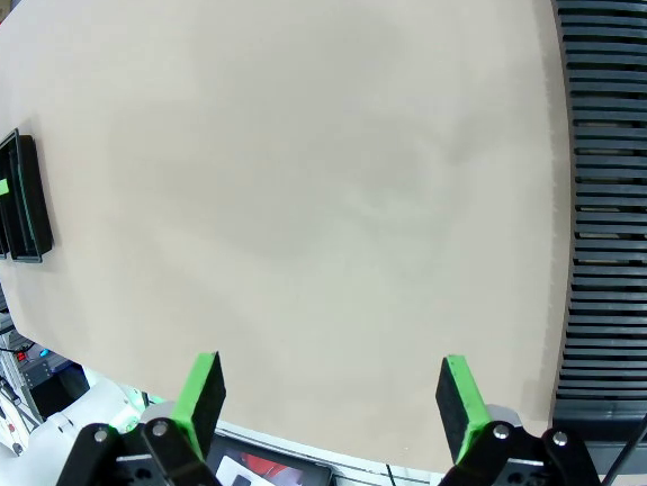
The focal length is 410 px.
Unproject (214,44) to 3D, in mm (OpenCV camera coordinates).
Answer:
(-88, -161, 291)

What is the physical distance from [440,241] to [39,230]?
1.694ft

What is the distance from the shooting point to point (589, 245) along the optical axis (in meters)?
0.20

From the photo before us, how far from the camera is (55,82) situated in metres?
0.40

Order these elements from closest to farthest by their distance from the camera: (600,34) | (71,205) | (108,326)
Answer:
(600,34), (71,205), (108,326)

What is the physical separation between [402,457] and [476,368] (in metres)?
0.12

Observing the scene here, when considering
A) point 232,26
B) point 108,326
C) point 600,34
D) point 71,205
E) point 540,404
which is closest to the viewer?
point 600,34

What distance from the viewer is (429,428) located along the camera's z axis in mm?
302

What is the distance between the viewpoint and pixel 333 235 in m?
0.29

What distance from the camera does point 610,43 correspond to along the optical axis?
16.1cm

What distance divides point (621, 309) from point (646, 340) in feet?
0.10

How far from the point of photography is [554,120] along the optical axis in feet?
0.68

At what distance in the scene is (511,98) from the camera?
0.21 m

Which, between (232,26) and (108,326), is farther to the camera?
(108,326)

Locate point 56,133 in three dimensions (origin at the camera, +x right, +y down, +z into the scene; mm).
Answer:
(-339, -141, 421)

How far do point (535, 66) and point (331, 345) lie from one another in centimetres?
25.4

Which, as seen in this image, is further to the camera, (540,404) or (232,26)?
(232,26)

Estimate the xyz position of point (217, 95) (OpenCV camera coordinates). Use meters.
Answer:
(-0.085, -0.120, 0.303)

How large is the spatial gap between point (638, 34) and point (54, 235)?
0.65m

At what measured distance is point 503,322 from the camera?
25.4 centimetres

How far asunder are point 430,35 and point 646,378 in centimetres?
26.6

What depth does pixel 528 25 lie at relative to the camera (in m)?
0.20

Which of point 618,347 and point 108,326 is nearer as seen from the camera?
point 618,347
